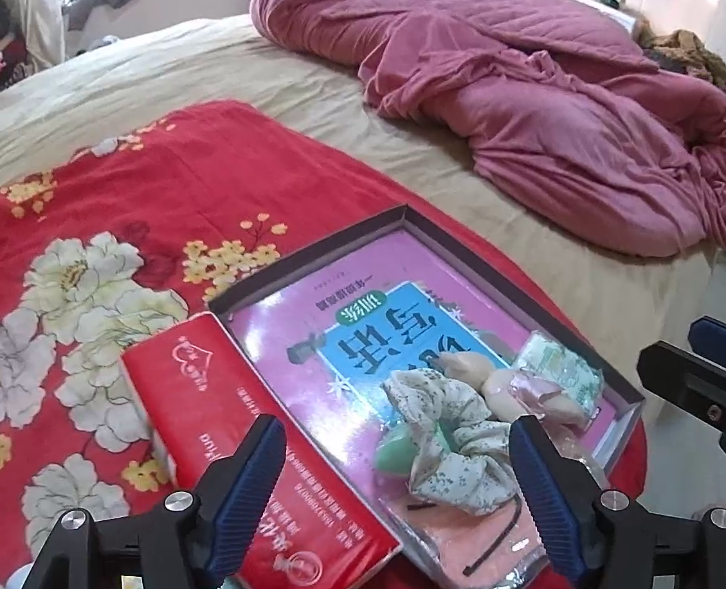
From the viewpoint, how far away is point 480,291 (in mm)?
369

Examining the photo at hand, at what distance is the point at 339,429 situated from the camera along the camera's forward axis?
0.890 feet

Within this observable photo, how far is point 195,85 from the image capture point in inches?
28.64

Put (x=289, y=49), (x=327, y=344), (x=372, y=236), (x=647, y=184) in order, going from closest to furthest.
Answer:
1. (x=327, y=344)
2. (x=372, y=236)
3. (x=647, y=184)
4. (x=289, y=49)

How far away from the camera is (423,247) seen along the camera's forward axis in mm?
401

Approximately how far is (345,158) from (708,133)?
0.65 meters

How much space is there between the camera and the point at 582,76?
1.858 feet

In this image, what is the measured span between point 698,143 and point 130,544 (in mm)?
861

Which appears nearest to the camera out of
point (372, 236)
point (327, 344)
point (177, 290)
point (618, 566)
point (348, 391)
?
point (618, 566)

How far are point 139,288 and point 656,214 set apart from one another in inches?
24.96

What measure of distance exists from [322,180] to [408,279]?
0.19 meters

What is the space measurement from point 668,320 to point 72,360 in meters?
0.65

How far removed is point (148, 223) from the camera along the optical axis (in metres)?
0.41

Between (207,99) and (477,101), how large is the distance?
1.670 ft

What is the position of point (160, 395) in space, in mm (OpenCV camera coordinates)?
(-110, 52, 190)

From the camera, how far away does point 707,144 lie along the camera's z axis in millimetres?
482

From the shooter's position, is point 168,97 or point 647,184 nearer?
point 647,184

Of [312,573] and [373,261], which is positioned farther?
[373,261]

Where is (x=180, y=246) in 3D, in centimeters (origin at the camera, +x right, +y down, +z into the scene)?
(-19.4, -5.2, 38.8)

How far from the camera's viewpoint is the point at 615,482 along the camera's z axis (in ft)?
0.83

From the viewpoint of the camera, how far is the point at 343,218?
0.43 m

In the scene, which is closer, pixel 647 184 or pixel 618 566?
pixel 618 566

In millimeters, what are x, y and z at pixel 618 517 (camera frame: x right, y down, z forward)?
(53, 47, 61)
